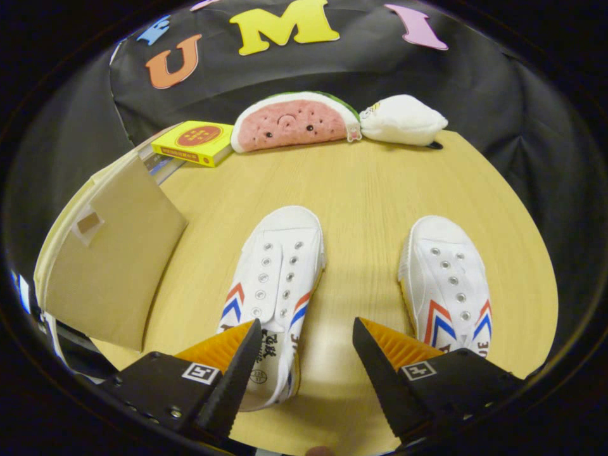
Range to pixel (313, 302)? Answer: Around 7 inches
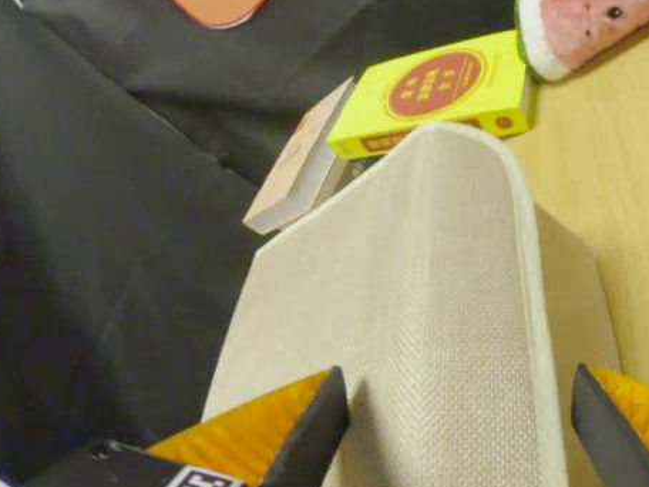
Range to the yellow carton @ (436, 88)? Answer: Around 20 inches
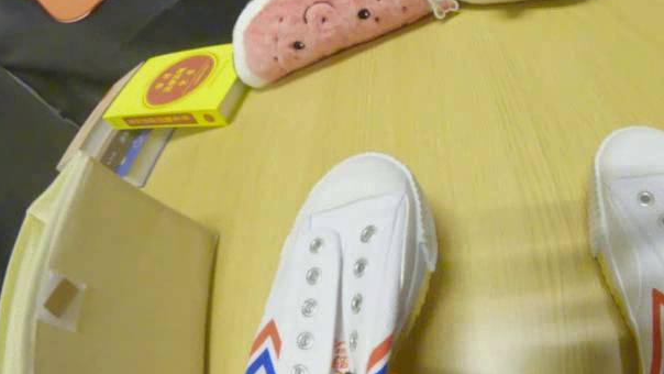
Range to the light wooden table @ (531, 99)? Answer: Around 10 inches
